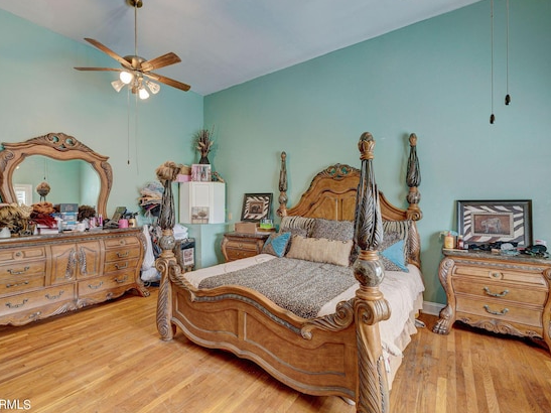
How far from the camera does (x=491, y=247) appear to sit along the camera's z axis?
2.73 meters

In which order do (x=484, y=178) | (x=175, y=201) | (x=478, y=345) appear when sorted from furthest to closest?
(x=175, y=201) > (x=484, y=178) > (x=478, y=345)

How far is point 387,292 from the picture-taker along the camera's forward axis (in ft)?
6.77

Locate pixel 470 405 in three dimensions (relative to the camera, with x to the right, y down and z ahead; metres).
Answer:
(1.20, 1.23, 1.74)

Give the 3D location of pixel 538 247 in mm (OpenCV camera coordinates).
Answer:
(2318, 363, 2530)

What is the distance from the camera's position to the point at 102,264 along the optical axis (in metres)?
3.20

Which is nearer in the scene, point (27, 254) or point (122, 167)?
point (27, 254)

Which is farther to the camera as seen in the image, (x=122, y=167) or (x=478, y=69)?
(x=122, y=167)

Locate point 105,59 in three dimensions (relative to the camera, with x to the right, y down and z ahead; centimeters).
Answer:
(-237, -203, 369)

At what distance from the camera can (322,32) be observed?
11.0 ft

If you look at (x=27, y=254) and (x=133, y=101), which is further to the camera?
(x=133, y=101)

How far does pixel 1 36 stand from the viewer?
111 inches

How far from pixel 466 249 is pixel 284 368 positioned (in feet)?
7.22

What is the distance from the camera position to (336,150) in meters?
3.77

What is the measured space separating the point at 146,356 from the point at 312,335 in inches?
58.4

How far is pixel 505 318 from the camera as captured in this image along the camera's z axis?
250 cm

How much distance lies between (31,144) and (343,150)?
12.4 ft

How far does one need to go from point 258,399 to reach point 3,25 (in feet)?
14.4

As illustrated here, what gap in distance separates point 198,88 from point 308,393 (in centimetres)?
483

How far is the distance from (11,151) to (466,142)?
493 centimetres

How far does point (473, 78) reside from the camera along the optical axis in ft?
9.73

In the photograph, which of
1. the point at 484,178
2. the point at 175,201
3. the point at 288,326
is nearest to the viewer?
the point at 288,326

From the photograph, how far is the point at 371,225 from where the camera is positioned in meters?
1.49
